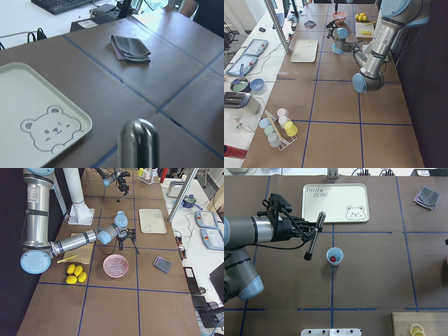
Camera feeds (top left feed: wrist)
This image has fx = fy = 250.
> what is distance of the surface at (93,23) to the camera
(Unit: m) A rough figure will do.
Approximately 1.01 meters.
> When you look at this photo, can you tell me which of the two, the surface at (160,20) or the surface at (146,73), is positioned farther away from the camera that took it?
The surface at (160,20).
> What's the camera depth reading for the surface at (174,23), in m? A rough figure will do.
Approximately 1.18 meters.
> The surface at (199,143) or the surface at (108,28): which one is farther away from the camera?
The surface at (108,28).
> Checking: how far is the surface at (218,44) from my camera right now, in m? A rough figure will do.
Approximately 1.14 meters.
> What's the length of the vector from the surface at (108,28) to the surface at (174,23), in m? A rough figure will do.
Approximately 0.41 meters.
